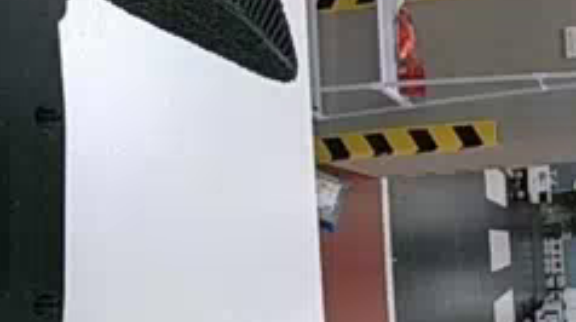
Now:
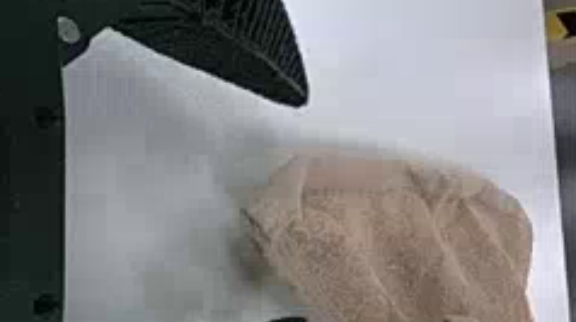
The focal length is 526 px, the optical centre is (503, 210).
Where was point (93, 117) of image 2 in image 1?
out of view
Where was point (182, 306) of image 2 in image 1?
out of view
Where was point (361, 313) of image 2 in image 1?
out of view
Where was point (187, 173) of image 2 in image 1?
out of view
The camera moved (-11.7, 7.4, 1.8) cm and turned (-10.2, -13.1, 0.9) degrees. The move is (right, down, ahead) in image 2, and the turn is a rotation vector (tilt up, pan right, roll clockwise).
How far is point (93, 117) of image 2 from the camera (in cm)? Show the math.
Match in image 1: out of view, so can't triangulate
Depth by eye ≈ 16.5 cm
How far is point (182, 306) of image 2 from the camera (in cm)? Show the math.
Match in image 1: out of view, so can't triangulate
Depth by eye ≈ 18.8 cm
